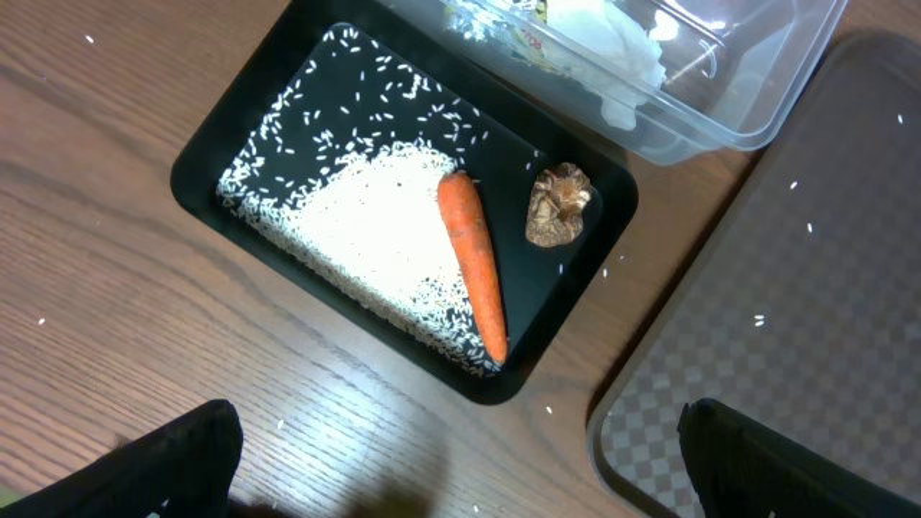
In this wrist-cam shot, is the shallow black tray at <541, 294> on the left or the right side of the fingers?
Right.
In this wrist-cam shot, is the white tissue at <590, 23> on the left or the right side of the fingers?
Right.
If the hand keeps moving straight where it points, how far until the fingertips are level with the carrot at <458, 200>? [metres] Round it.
0.24 m.
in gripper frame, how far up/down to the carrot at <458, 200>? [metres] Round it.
Down by 0.03 m.
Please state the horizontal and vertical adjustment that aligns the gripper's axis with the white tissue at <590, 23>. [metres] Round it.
Right by 0.09 m; up by 0.08 m.
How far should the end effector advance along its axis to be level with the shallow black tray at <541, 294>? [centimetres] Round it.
23 cm.
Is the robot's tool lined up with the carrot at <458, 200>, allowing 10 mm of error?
No.
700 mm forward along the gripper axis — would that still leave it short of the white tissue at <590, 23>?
No.
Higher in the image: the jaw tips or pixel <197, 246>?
Pixel <197, 246>.
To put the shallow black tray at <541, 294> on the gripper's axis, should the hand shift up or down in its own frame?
Down.
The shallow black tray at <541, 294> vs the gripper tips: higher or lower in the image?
Higher.
